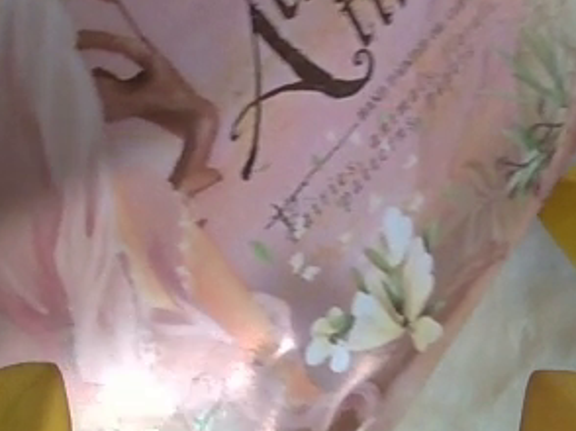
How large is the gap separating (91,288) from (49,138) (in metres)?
0.023

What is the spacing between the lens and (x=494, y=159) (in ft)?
0.575

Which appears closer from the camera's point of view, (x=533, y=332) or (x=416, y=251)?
(x=416, y=251)

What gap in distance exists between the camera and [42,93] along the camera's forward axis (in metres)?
0.104

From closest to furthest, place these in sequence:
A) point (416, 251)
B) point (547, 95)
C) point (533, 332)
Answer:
point (416, 251), point (547, 95), point (533, 332)

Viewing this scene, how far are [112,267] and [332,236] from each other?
45 millimetres

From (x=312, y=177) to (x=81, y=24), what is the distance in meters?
0.052

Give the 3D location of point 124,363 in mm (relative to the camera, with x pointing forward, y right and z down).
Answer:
(120, -25, 22)

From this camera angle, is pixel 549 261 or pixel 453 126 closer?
pixel 453 126

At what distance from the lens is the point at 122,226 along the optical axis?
11.6cm

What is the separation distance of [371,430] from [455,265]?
0.039 m

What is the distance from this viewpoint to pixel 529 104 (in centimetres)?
18.1

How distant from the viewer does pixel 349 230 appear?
14.9 centimetres

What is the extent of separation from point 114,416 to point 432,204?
0.078 m

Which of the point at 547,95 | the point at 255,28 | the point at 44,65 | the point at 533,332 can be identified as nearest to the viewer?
the point at 44,65

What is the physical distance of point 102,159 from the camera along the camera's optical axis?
112 millimetres

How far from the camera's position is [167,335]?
0.125 meters

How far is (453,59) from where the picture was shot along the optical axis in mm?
161

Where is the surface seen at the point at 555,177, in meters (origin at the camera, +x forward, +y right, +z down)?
(0.192, 0.067, -0.010)

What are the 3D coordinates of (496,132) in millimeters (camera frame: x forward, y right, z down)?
(174, 47, -19)

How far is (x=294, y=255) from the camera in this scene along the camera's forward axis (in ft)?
0.460

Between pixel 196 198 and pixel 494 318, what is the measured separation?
0.243 m

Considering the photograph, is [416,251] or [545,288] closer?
[416,251]
